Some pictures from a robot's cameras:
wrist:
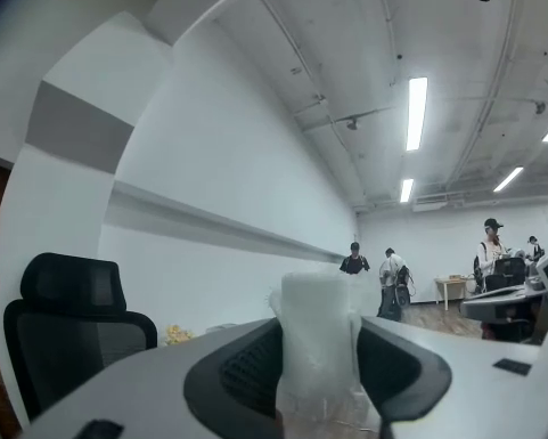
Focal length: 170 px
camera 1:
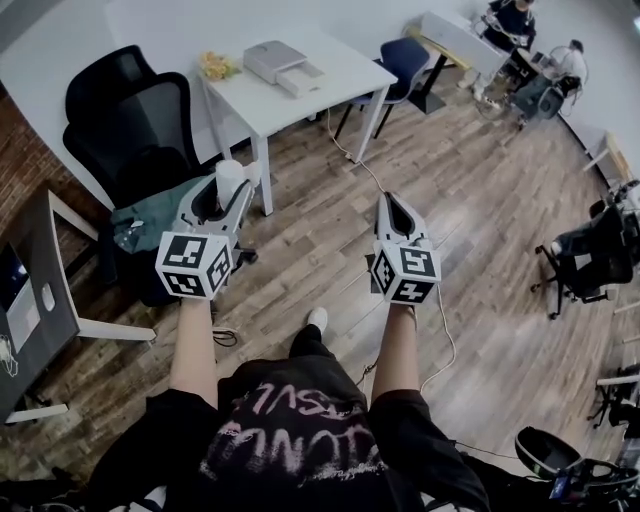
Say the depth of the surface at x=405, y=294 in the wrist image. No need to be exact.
Depth: 229 cm.

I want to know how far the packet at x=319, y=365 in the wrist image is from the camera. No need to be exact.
Looks like 8 cm.

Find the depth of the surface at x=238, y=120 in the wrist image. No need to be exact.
Roughly 124 cm from the viewpoint.

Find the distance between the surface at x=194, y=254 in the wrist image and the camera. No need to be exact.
I'd estimate 100 cm.

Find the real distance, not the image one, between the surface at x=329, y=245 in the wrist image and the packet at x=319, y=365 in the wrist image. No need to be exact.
Estimated: 260 cm.

